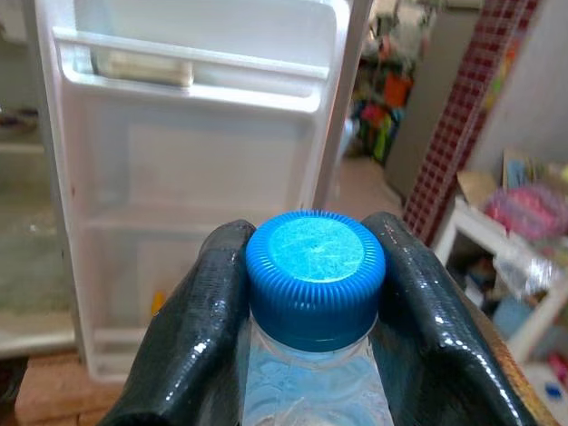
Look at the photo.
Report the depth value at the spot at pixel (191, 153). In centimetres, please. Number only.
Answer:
54.6
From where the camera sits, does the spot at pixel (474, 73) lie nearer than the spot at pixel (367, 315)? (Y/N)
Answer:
N
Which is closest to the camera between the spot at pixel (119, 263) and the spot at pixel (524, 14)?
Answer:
spot at pixel (119, 263)
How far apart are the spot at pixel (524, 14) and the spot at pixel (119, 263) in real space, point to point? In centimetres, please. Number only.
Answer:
138.1
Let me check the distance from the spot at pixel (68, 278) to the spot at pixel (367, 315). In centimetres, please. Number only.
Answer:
64.0
